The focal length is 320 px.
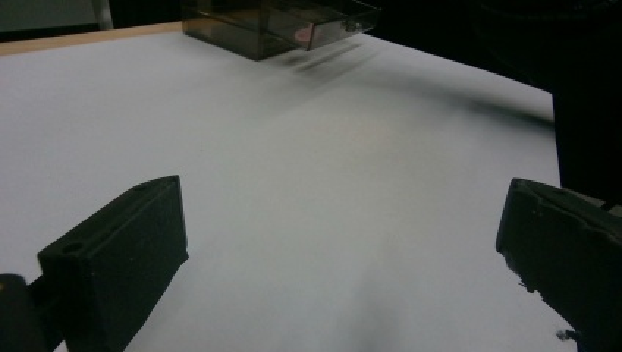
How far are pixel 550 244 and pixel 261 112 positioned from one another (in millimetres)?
268

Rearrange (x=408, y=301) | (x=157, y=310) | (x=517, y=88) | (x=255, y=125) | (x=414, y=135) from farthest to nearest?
(x=517, y=88) → (x=414, y=135) → (x=255, y=125) → (x=408, y=301) → (x=157, y=310)

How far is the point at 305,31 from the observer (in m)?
0.37

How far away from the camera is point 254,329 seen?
142 millimetres

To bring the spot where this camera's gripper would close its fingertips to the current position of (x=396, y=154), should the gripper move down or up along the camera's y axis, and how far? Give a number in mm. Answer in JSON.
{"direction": "up", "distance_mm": 27}

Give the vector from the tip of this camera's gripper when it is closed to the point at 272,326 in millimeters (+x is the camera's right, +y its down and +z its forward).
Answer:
(-27, 61, 31)

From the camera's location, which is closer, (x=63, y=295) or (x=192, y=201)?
(x=63, y=295)

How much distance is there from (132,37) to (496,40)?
438 mm

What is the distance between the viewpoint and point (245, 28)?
391 mm

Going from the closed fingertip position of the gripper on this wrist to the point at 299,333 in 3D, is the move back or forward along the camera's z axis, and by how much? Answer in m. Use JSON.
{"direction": "forward", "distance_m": 0.030}

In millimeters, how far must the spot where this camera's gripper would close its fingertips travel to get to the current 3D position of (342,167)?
140

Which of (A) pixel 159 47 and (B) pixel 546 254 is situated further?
(A) pixel 159 47

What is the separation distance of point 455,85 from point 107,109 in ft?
1.41

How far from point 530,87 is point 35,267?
2.078ft

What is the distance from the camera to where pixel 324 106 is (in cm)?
33.5

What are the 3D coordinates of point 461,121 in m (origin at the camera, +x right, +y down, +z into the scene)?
(0.171, -0.063, 0.362)

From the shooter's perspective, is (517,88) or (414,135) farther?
(517,88)

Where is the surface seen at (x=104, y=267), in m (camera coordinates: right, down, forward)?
(-0.039, 0.017, 0.060)

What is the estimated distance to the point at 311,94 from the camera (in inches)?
13.93

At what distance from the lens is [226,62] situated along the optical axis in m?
0.39

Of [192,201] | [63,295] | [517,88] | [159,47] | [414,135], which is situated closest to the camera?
[63,295]

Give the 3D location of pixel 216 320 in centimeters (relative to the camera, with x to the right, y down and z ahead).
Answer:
(-4.3, 6.5, 14.3)

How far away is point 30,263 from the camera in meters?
0.15

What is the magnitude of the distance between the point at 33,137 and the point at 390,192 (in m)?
0.26

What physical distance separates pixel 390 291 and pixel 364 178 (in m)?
0.10

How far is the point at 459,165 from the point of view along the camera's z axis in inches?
11.24

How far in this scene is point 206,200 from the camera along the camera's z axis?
201 millimetres
